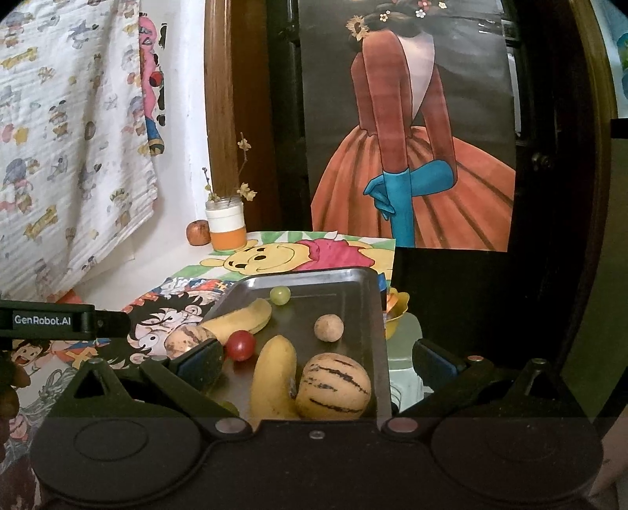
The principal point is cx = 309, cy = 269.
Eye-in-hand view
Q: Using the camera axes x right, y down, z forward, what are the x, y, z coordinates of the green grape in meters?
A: (-0.045, 0.030, 0.361)
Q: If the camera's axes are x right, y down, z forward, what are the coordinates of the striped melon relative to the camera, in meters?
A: (0.010, 0.070, 0.168)
